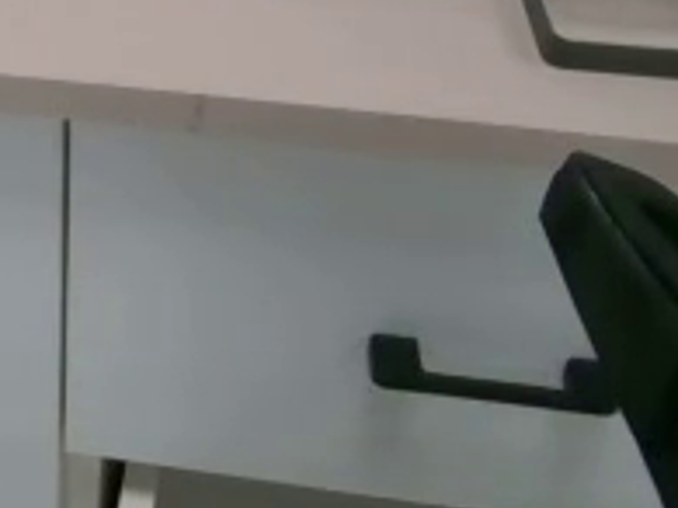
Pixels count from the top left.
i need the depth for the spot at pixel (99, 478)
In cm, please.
56.3 centimeters.
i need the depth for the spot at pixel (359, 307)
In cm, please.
48.5 centimeters.
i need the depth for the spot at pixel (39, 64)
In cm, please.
39.4 centimeters.
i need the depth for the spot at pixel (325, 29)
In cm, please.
44.1 centimeters.
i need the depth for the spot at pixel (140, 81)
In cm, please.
39.6 centimeters.
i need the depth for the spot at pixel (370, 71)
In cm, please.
42.4 centimeters.
